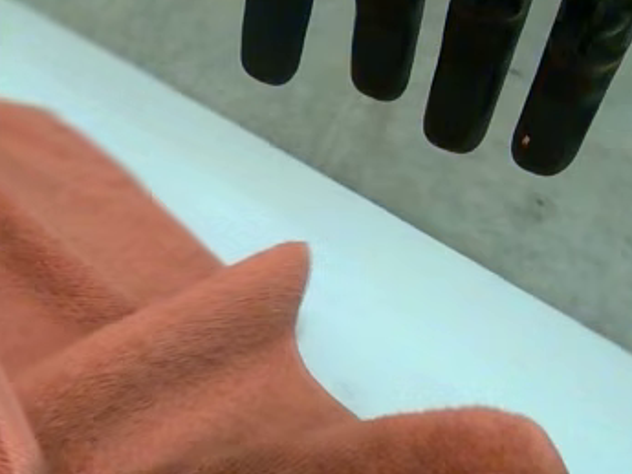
From where this photo was taken, how far away is point <220, 118>, in inches? 30.6 in.
How far off is point <449, 365> from whoever took this picture, in inches? 18.9 in.
Is point <44, 8> or is point <612, 194> the farther one from the camera? Point <44, 8>.
What's the 3D distance point <220, 118> to point <449, 365>, in inches? 16.1 in.
What's the straight distance from point <11, 13> over to point <546, 180>, in inches? 23.8 in.
how far between point <612, 194> and point <577, 233>
Report lengths in inches. 1.7 in.
Work out how far point <577, 233> is from the camera's viewpoint. Report lengths in inches. 26.0 in.
Answer this for the image: point <546, 180> closer to the camera than point <11, 13>? Yes.
